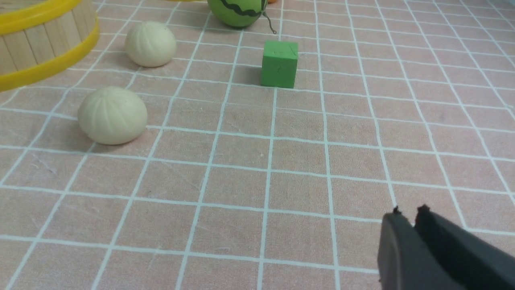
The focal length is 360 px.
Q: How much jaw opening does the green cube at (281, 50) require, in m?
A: 0.035 m.
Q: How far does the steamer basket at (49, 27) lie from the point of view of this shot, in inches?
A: 13.8 in.
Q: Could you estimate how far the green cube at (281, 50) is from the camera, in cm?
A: 37.1 cm.
